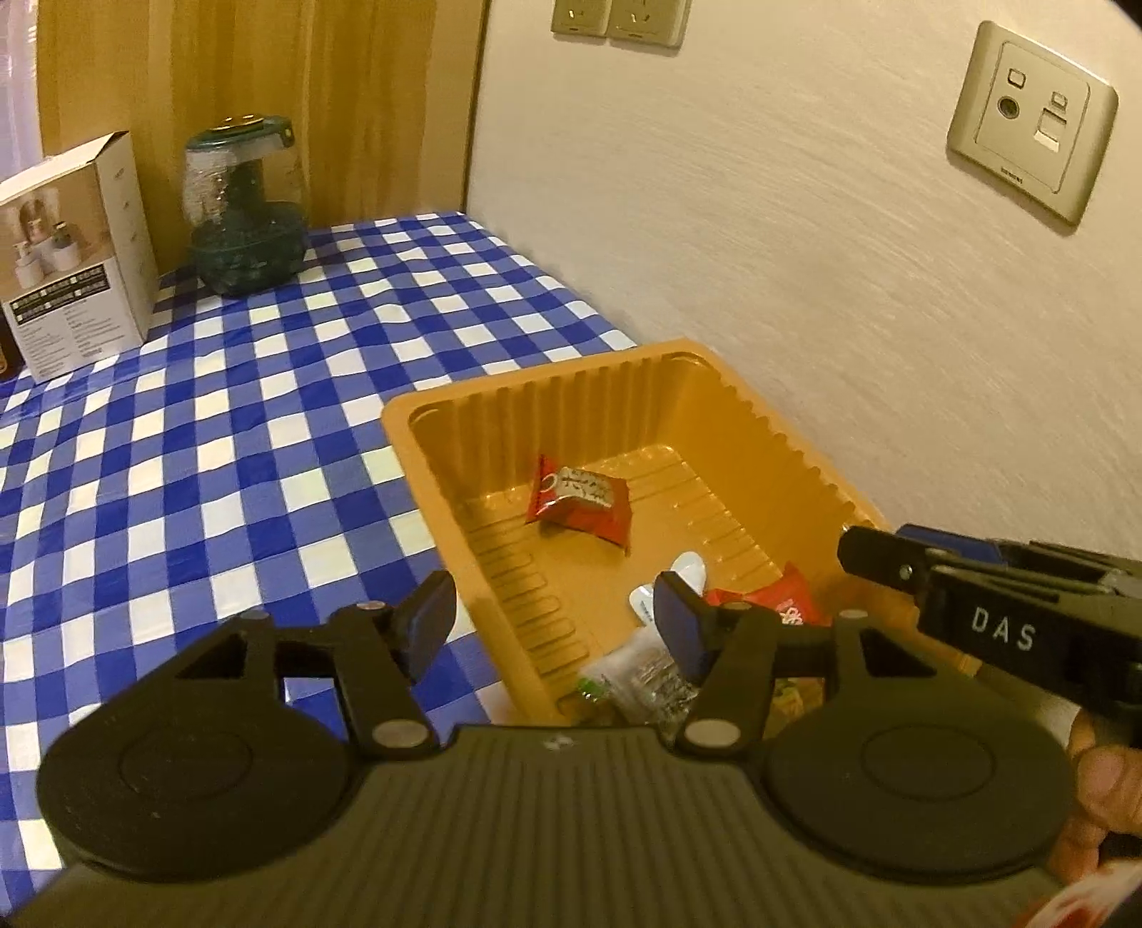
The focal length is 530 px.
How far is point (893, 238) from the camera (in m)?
0.244
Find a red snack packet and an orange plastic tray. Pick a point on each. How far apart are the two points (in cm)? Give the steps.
Red snack packet: at (580, 503), depth: about 28.2 cm
Orange plastic tray: at (457, 418), depth: about 27.6 cm
Difference across the image: about 7.9 cm
Depth difference = 28.2 - 27.6 = 0.6 cm
Straight-line distance = sqrt(difference across the image^2 + depth difference^2) = sqrt(7.9^2 + 0.6^2) = 7.9 cm
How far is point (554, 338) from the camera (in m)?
0.445
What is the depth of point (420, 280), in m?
0.490
